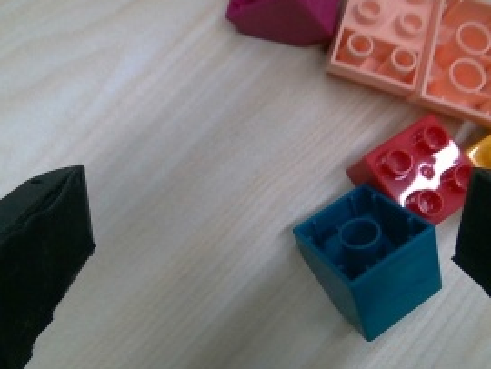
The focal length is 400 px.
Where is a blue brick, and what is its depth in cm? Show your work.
Position in the image: (364, 240)
Edges: (338, 200), (412, 307)
Span in pixels = sqrt((412 - 338)^2 + (307 - 200)^2) = 130 px
Real span ≈ 4.0 cm
Distance from the camera = focal length * real span / span in pixels = 400 * 4.0 / 130 = 12.3 cm
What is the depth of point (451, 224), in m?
0.148
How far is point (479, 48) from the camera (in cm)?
14.7
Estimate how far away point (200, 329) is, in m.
0.133
